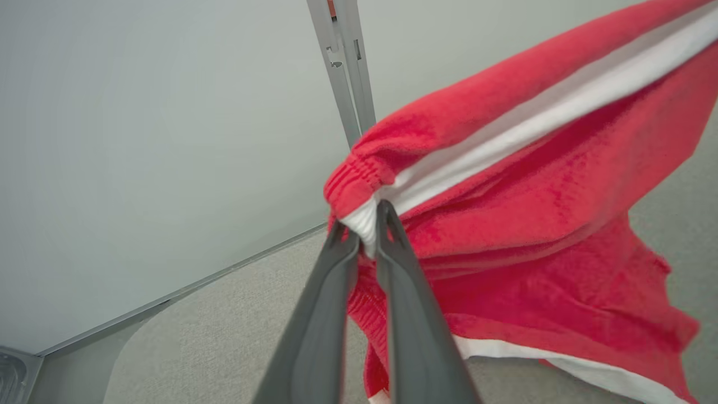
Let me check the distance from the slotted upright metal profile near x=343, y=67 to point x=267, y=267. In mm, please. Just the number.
367
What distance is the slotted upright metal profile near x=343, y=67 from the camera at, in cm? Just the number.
49.8
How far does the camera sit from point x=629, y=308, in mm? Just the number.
220
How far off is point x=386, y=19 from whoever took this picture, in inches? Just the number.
18.4
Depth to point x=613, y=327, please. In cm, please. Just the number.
21.6
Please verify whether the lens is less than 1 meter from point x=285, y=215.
yes
